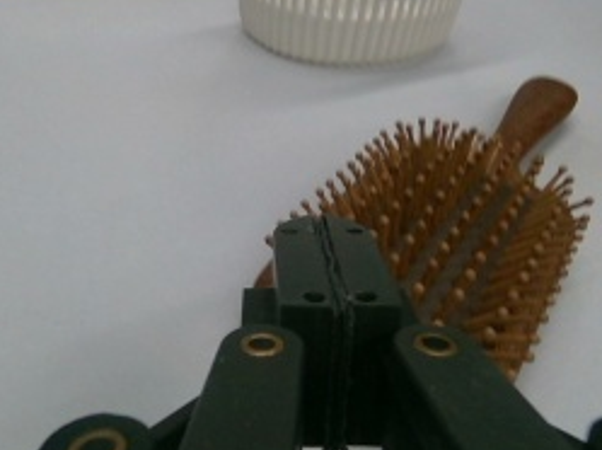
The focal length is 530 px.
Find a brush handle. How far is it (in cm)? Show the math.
Location: (542, 102)
Edges: (515, 94), (549, 129)
Size in pixels = √((549 - 515)² + (129 - 94)²) = 49 px
True size ≈ 2.6 cm
Depth = focal length · true size / size in pixels = 530 · 2.6 / 49 = 28.1 cm
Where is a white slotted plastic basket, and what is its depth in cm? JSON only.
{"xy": [346, 1], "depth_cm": 29.1}
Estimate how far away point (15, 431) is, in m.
0.14
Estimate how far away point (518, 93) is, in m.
0.28
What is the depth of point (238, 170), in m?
0.24
